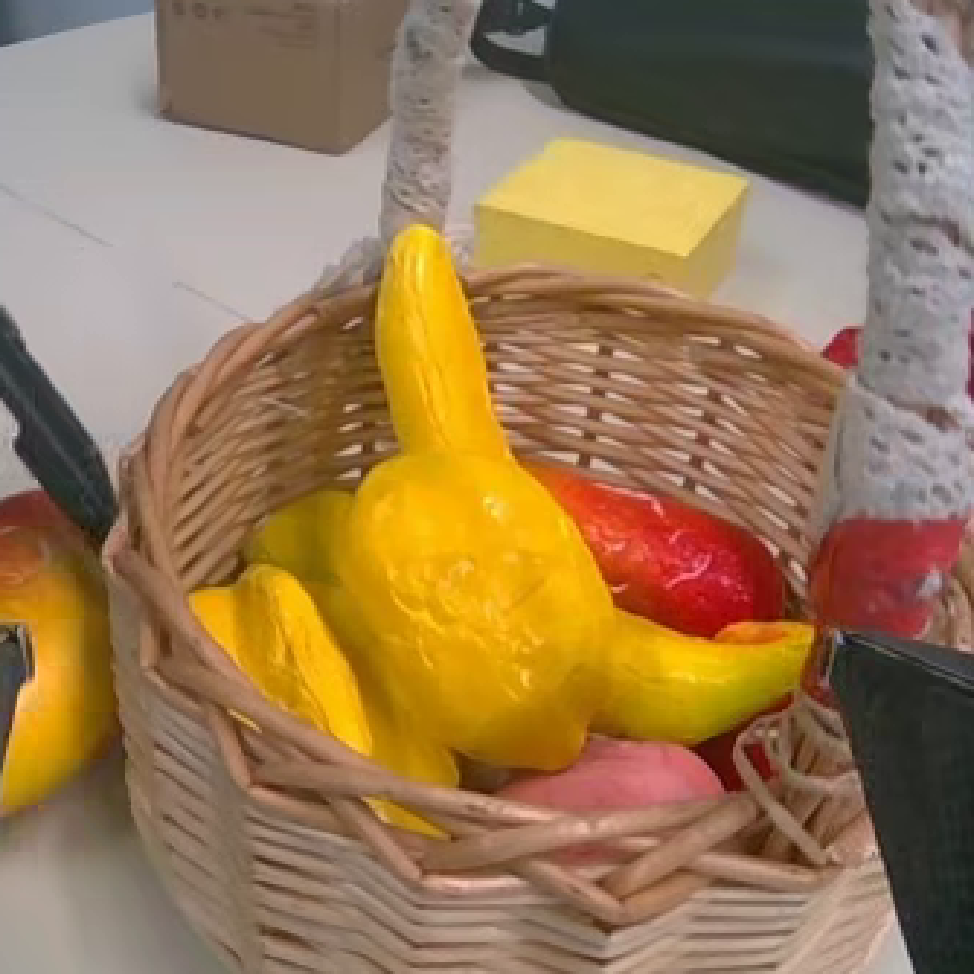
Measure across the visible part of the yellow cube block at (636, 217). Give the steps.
Real size ≈ 12.7 cm
Endpoints: (484, 197), (740, 231)
Apparent size = sqrt((740 - 484)^2 + (231 - 197)^2) = 258 px
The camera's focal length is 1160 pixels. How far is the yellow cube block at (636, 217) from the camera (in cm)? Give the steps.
Distance = focal length * real size / apparent size = 1160 * 12.7 / 258 = 57.1 cm
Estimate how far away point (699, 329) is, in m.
0.323
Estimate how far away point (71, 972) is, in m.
0.267
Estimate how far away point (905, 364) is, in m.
0.161
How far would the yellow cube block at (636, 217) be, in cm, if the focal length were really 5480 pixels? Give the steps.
Distance = focal length * real size / apparent size = 5480 * 12.7 / 258 = 269.8 cm
